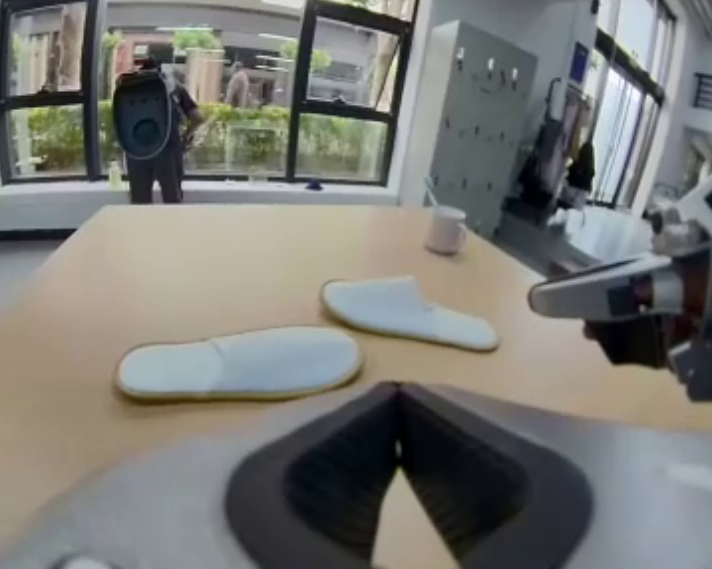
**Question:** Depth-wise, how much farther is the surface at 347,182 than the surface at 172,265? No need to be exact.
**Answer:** 2.2 metres

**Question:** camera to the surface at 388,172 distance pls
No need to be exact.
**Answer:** 2.6 metres

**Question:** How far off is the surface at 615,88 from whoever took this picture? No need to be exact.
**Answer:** 2.9 metres

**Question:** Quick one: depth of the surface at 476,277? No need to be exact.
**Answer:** 0.6 metres

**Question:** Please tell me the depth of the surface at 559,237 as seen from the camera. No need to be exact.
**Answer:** 2.4 metres

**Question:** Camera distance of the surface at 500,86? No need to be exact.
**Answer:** 1.8 metres

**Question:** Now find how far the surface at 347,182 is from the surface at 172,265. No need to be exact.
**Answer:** 2.4 metres

